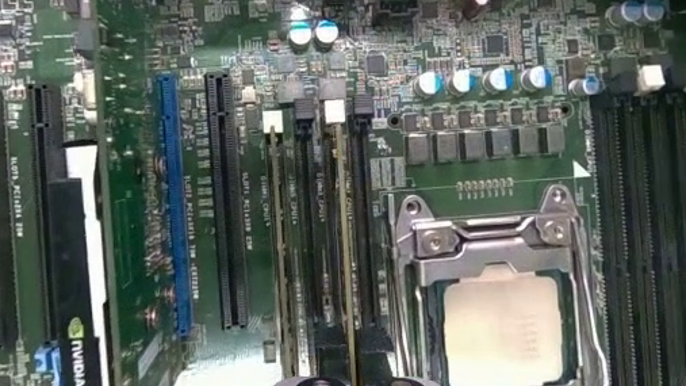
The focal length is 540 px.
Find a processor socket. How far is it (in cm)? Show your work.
Pixel: (502, 316)
Edge pixels: (396, 315), (593, 300)
Span in the image = √((593 − 396)² + (315 − 300)²) = 198 px
Actual span ≈ 7.4 cm
Depth = focal length × actual span ÷ span in the image = 540 × 7.4 ÷ 198 = 20.2 cm
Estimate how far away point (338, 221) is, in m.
0.189
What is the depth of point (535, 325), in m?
0.193
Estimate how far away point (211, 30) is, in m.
0.195
